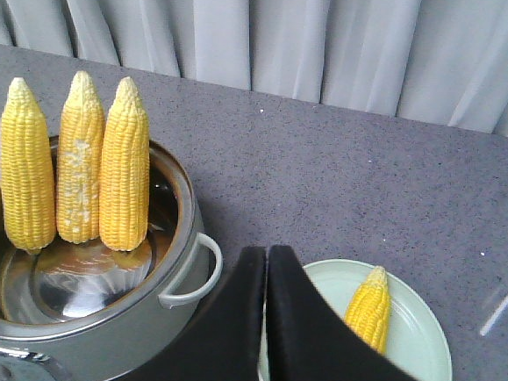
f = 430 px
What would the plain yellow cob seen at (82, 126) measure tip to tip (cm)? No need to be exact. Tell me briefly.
Maybe 18 centimetres.

